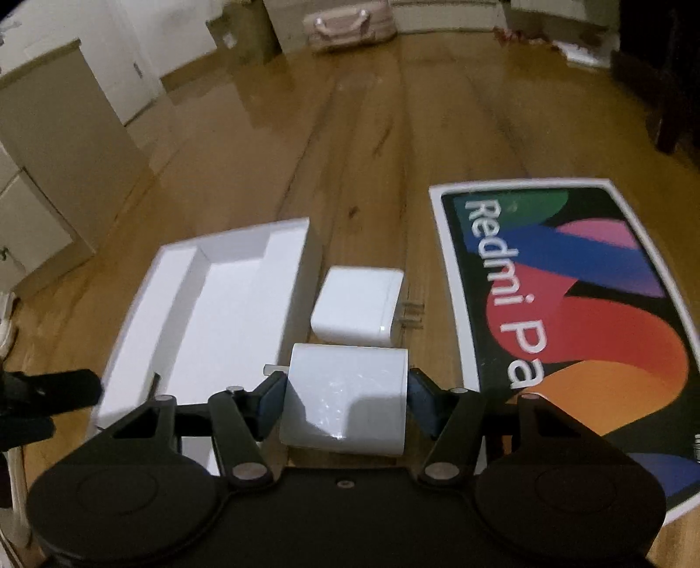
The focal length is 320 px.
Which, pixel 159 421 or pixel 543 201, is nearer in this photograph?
pixel 159 421

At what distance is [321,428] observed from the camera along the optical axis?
12.3cm

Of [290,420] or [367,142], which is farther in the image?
[367,142]

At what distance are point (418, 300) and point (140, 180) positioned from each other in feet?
2.10

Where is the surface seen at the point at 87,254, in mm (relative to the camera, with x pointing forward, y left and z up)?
(423, 439, 83)

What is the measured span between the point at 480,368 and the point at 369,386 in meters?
0.06

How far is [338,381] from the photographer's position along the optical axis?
0.13 metres

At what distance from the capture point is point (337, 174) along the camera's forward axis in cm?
35.4

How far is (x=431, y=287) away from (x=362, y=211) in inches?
4.42

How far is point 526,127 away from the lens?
13.45 inches

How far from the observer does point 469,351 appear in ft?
0.52

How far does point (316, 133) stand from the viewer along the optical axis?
434 millimetres

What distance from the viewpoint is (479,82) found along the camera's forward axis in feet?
1.50

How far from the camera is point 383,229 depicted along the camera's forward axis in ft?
0.93

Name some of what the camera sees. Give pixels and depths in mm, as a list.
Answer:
- white charger (345, 395): 126 mm
- open white box tray (174, 315): 256 mm
- pink bag (350, 22): 687 mm
- colourful Redmi box lid (568, 315): 153 mm

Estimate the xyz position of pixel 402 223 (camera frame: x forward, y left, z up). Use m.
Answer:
(0.283, -0.050, 0.071)

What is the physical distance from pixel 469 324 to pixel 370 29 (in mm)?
985

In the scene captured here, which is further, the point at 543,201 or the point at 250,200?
the point at 250,200
